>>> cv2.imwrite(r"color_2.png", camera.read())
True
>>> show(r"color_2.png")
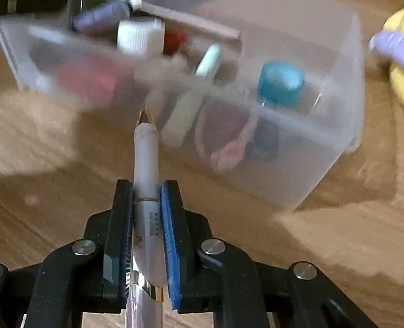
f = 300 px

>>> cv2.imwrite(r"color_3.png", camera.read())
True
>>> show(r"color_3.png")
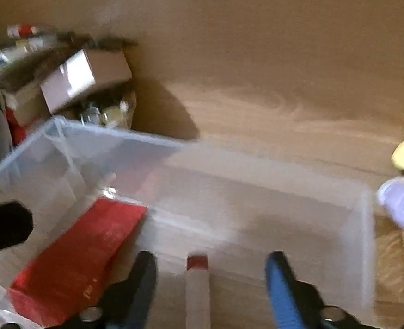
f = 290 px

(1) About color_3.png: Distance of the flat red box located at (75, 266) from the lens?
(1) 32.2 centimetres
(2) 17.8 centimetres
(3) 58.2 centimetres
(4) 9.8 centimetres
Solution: 2
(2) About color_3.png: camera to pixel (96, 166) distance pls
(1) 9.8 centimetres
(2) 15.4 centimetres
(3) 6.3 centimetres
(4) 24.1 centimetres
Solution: 4
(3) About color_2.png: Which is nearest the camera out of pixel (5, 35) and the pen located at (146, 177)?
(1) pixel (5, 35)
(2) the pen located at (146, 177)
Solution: 2
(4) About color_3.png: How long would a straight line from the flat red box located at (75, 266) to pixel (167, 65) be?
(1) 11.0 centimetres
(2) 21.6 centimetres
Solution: 2
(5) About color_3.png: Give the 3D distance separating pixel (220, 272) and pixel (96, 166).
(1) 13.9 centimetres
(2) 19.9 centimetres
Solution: 1
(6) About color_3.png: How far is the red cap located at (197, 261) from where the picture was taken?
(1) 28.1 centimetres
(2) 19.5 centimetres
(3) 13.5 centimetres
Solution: 2
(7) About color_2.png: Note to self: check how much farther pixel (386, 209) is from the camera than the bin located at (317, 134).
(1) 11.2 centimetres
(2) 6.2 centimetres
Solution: 2
